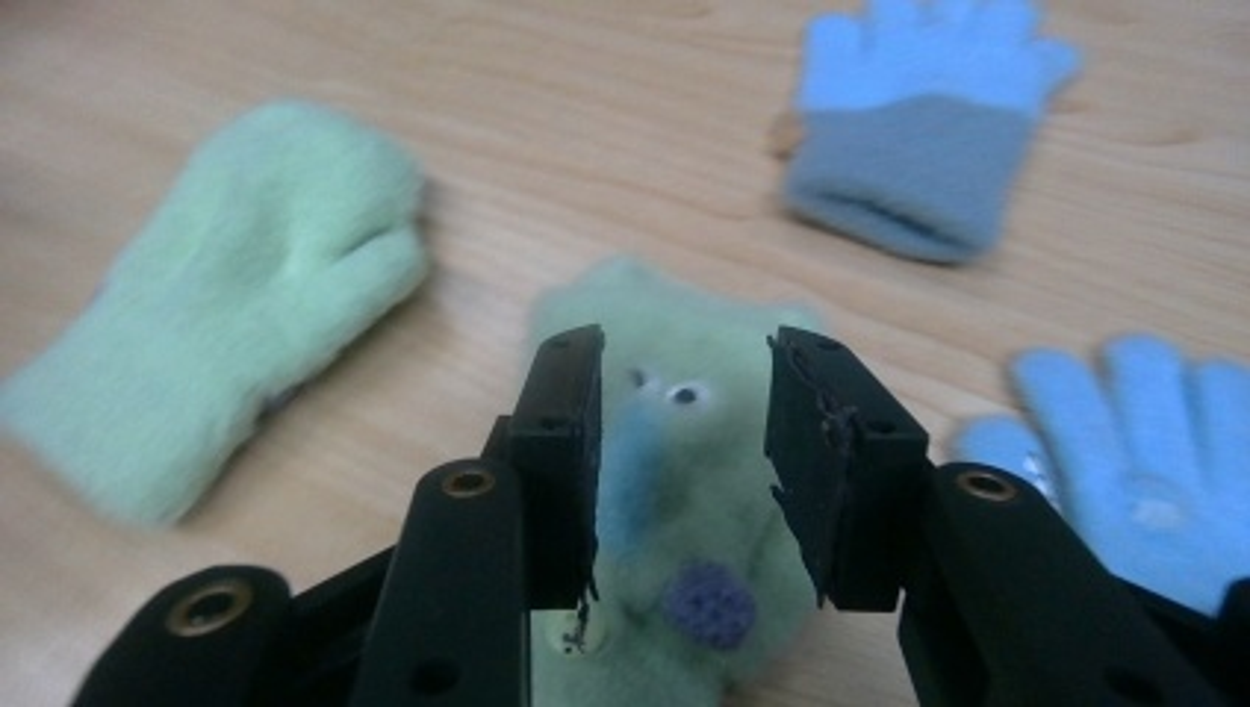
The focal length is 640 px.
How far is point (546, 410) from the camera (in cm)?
7.7
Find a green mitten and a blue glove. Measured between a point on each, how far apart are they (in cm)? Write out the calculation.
Green mitten: pixel (275, 257), depth: about 16.3 cm
Blue glove: pixel (1133, 452), depth: about 14.3 cm
Gap across the image: about 20.9 cm
Depth gap = 16.3 - 14.3 = 2.0 cm
Straight-line distance = sqrt(gap across the image^2 + depth gap^2) = sqrt(20.9^2 + 2.0^2) = 21.0 cm
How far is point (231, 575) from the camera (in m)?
0.057
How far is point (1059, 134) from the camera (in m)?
0.207
